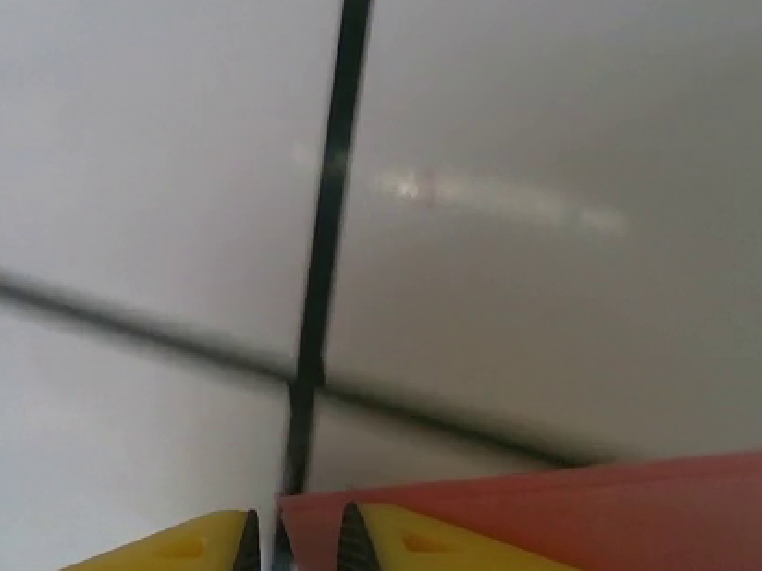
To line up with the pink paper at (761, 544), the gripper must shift right.
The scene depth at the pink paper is seven centimetres.
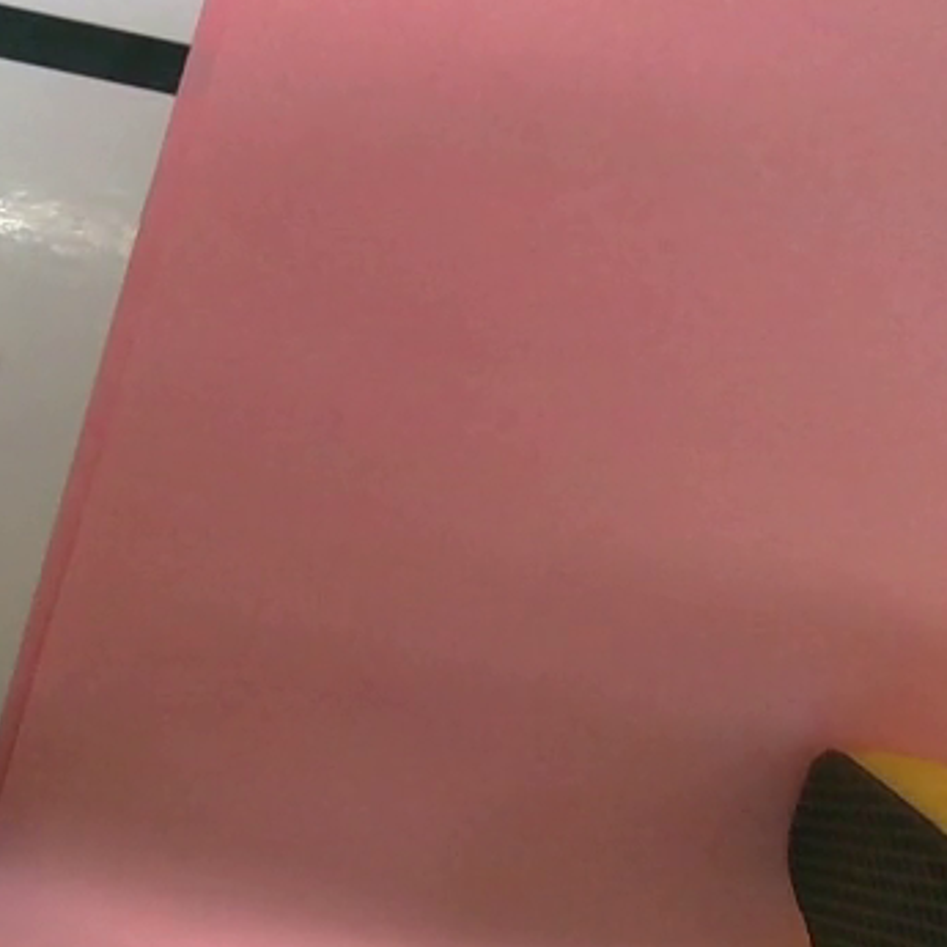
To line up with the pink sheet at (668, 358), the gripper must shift right.
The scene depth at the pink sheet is nine centimetres.
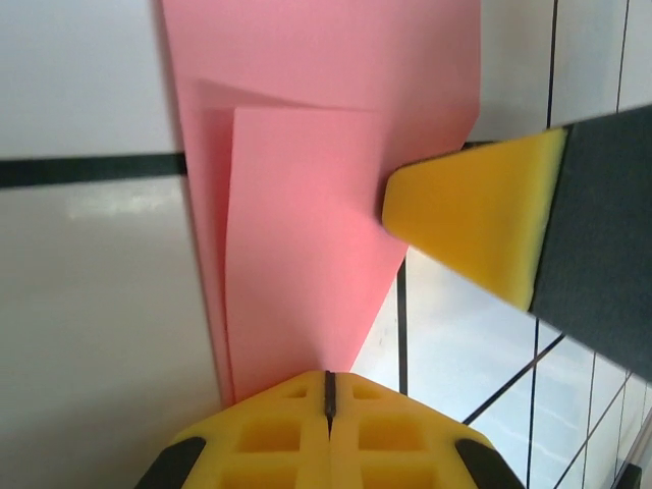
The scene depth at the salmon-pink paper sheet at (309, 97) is eight centimetres.
